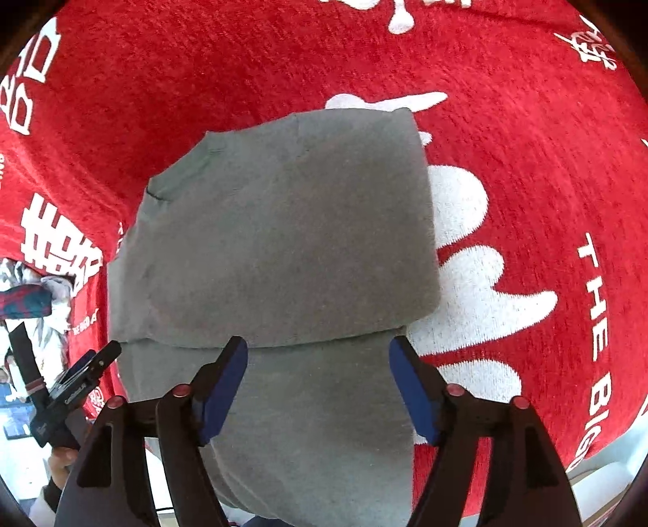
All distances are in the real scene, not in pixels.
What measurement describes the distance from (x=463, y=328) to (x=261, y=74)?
0.27 m

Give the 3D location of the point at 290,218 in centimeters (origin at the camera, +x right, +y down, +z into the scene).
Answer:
(-2.1, -4.2, 17.6)

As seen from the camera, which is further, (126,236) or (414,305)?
(126,236)

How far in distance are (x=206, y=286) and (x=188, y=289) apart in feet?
0.07

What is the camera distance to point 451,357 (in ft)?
0.43

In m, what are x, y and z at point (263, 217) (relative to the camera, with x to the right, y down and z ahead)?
(-0.042, -0.046, 0.186)

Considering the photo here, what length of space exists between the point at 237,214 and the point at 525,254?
0.22 m

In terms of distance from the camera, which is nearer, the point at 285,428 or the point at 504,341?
the point at 504,341

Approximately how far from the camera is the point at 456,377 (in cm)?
12.8

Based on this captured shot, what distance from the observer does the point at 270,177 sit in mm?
191

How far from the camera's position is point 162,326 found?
0.673ft

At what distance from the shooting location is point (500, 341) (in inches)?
4.76

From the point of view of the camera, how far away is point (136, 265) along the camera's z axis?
10.37 inches

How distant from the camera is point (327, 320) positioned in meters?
0.15

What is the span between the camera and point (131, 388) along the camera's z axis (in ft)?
0.81

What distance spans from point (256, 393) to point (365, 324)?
101mm

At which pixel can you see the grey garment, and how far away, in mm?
(283,243), 174 mm

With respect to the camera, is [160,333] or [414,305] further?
[160,333]
